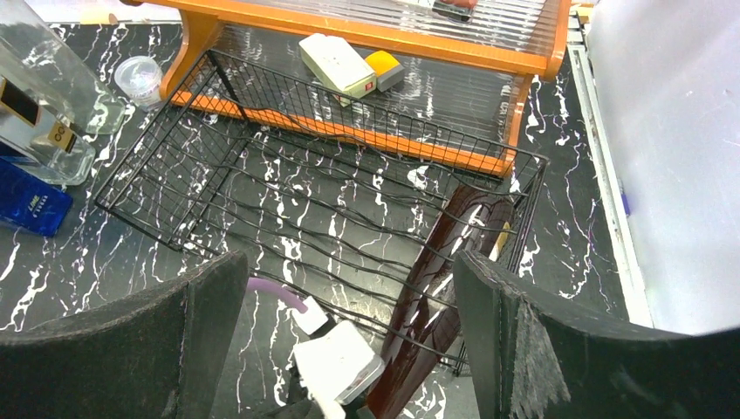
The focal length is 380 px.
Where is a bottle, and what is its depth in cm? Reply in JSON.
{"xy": [42, 148], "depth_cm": 44.8}
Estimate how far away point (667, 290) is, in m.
0.426
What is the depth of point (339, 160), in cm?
51.4
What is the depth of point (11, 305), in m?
0.452
